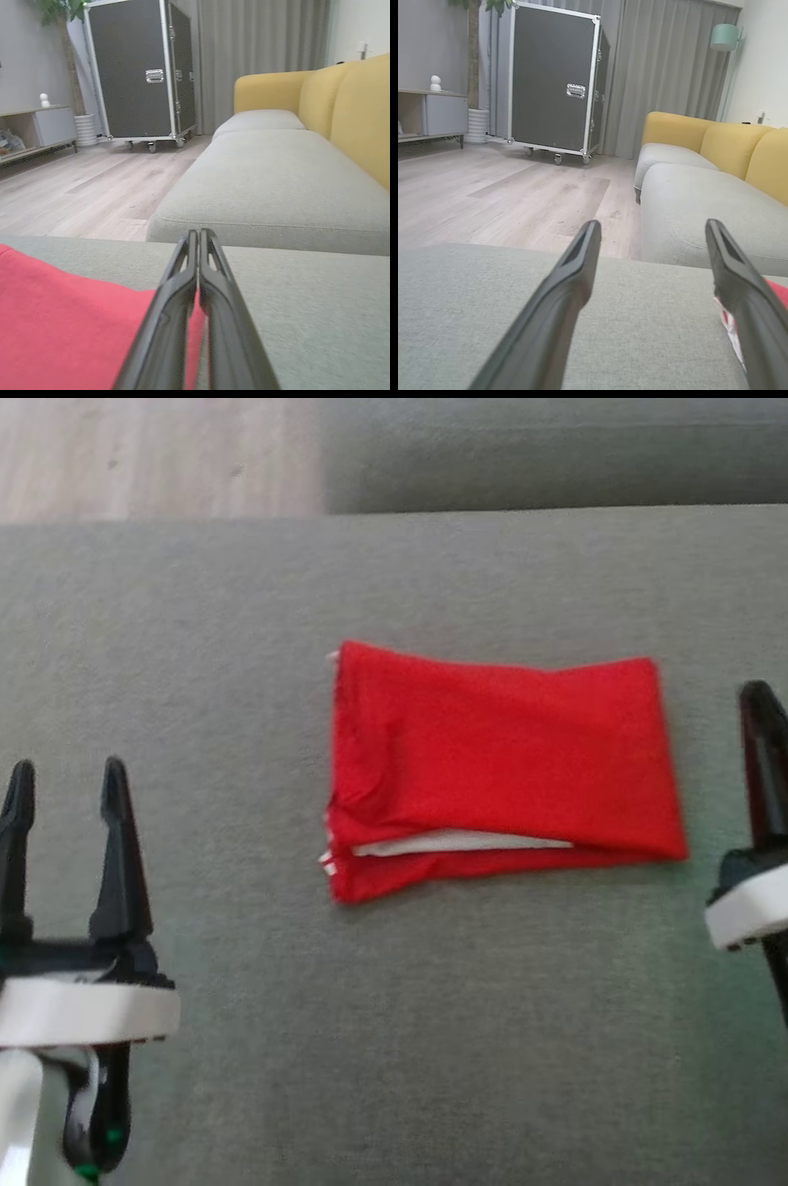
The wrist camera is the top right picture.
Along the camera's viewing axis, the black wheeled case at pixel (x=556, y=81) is 2.46 meters out.
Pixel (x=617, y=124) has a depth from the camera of 3.55 meters.
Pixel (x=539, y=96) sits 2.52 meters from the camera.
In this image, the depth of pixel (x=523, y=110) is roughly 2.57 meters.
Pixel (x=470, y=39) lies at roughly 2.93 meters from the camera.
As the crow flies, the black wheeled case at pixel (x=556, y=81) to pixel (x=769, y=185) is 1.97 meters.
